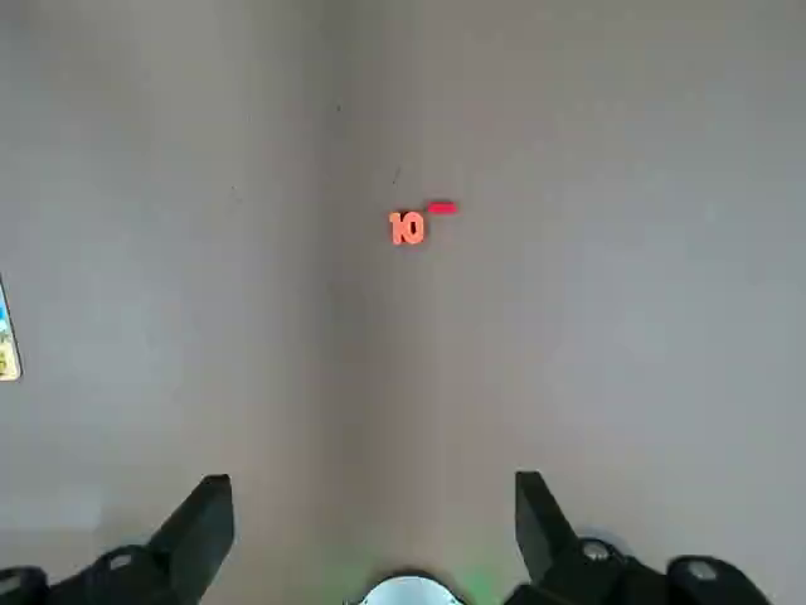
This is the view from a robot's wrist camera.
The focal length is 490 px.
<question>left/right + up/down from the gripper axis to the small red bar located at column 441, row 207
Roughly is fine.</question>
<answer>5 centimetres to the right, 12 centimetres up.</answer>
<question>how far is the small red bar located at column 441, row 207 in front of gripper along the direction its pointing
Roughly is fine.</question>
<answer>43 centimetres.</answer>
